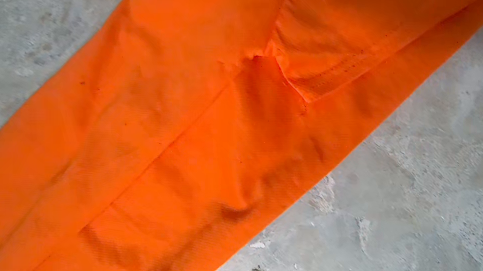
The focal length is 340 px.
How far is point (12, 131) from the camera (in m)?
0.286
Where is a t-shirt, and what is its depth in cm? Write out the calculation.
Location: (204, 107)
Endpoints: (110, 15), (300, 197)
Size in the image = √((300 - 110)² + (197 - 15)²) = 263 px
True size ≈ 20.3 cm
Distance = focal length · true size / size in the image = 340 · 20.3 / 263 = 26.2 cm
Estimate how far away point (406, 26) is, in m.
0.239
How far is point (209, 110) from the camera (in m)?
0.261
